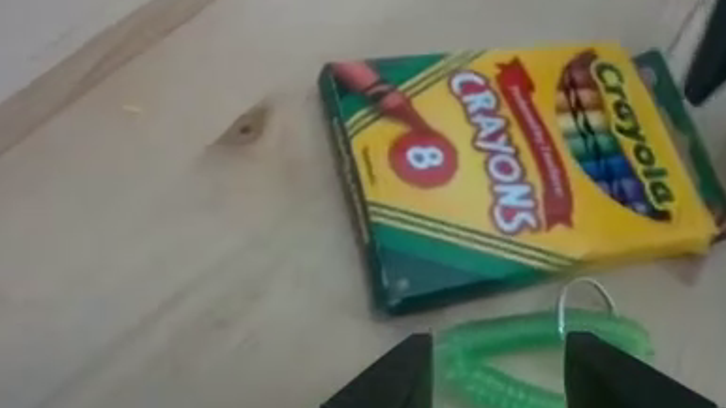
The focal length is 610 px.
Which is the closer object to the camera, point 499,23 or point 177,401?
point 177,401

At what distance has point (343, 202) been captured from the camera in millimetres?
165

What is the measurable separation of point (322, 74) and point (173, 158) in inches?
1.78

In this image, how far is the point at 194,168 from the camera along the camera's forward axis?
0.541ft

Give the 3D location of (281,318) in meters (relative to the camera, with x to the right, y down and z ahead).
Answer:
(-0.019, 0.028, 0.150)

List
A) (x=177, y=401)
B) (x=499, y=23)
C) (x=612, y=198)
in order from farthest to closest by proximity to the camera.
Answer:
(x=499, y=23) > (x=612, y=198) > (x=177, y=401)

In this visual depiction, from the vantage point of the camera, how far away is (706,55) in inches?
6.65

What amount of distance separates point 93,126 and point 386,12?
0.297 ft

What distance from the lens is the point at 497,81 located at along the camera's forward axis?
6.84 inches

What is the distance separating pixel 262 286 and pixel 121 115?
0.194 feet

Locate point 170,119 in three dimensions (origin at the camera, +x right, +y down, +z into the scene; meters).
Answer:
(-0.050, -0.022, 0.170)

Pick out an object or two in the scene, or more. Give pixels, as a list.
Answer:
- green coil ring (538,365)

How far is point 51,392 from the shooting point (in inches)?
5.44

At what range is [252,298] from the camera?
0.15 m

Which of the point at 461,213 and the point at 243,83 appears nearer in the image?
the point at 461,213

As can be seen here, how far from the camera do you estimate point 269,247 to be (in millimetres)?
158

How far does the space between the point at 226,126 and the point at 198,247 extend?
0.04 meters

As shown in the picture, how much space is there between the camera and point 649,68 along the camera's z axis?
0.627ft
